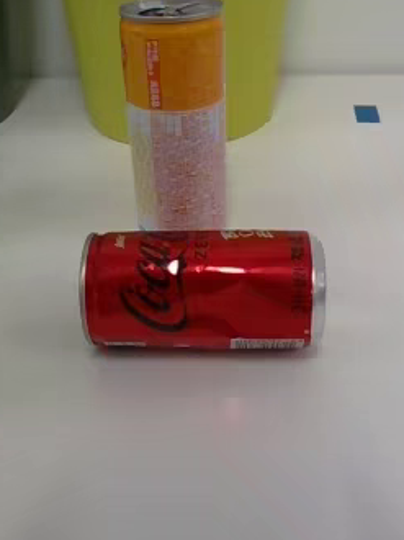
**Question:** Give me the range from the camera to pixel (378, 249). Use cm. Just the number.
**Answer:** 36.7

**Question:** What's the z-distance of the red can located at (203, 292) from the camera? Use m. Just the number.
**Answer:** 0.272

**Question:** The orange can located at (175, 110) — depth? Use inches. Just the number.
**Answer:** 12.3

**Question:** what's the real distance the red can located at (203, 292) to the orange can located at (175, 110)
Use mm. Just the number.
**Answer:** 97

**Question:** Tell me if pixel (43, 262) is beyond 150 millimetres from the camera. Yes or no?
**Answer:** Yes

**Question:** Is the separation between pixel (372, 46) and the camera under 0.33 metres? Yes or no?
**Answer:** No

